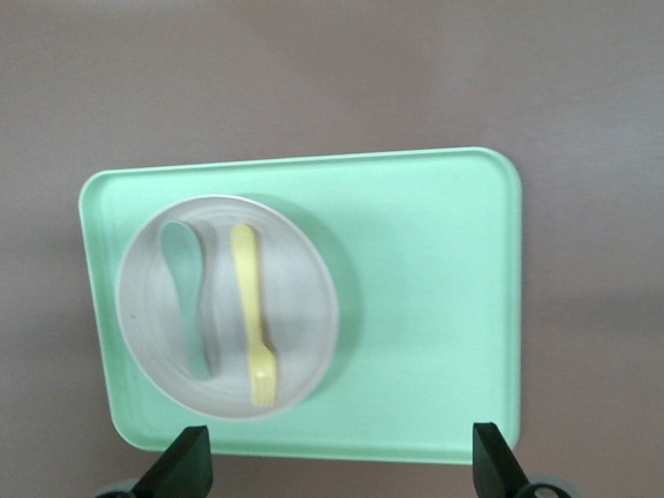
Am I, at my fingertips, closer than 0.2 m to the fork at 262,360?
no
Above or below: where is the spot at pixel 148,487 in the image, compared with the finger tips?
below
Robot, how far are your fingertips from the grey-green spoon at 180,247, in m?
0.28
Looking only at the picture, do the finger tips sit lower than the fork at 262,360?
yes
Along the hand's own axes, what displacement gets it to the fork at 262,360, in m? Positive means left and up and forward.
[0.08, -0.05, 0.23]
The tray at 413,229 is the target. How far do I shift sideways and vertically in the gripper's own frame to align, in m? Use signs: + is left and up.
[-0.05, 0.07]
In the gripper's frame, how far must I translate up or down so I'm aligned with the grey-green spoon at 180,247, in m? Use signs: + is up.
0.05
